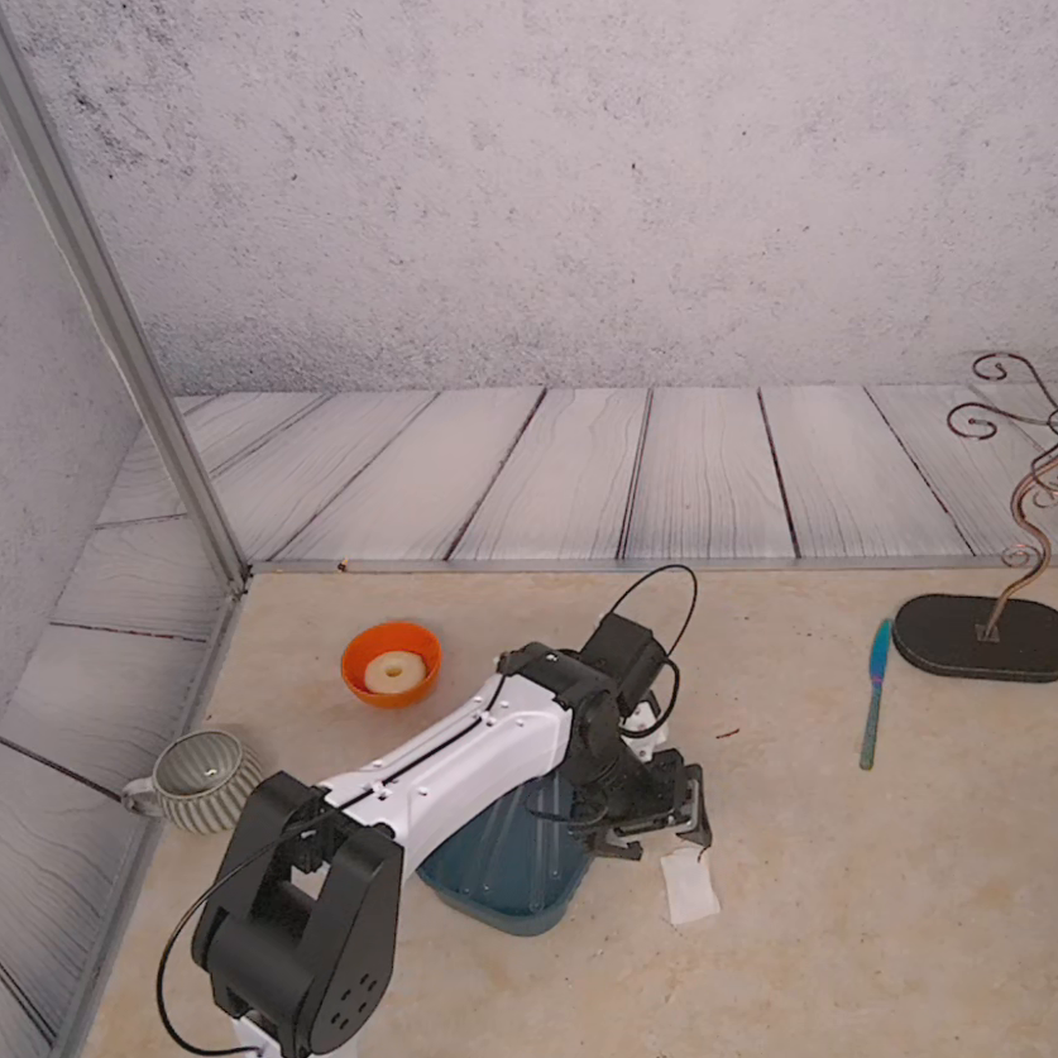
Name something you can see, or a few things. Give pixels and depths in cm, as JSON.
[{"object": "white wiping cloth", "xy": [688, 887], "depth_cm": 92.9}, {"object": "grey striped ceramic mug", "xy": [185, 786], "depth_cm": 100.8}, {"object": "black metal scroll stand", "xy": [1001, 636], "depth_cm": 113.3}, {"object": "cream ring donut", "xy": [387, 671], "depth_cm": 107.7}]
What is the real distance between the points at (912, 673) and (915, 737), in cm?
8.4
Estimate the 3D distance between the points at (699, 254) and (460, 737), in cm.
61.5
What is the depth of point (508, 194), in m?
0.922
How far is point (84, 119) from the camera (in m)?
0.860
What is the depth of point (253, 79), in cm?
83.8
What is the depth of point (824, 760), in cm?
104.8
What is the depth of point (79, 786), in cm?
93.6
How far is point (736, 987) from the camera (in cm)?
88.3
